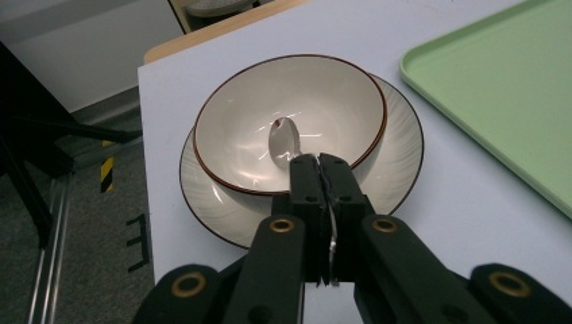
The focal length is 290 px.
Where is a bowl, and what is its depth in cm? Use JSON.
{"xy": [312, 89], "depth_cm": 21.2}
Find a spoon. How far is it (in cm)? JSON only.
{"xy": [285, 135], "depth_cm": 20.2}
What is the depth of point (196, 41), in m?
0.45
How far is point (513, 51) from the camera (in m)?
0.27
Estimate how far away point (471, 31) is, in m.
0.29
